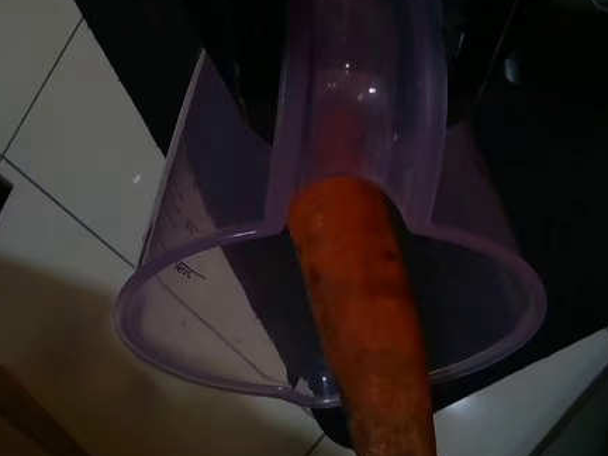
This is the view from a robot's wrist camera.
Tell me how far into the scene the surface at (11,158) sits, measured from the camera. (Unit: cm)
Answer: 82.2 centimeters
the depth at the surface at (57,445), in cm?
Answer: 83.4 centimeters
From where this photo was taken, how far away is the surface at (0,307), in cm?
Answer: 85.5 centimeters
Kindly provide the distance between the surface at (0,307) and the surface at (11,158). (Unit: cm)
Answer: 23.0 centimeters
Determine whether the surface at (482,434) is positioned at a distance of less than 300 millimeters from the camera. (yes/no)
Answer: no
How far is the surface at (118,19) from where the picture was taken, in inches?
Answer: 29.6 inches
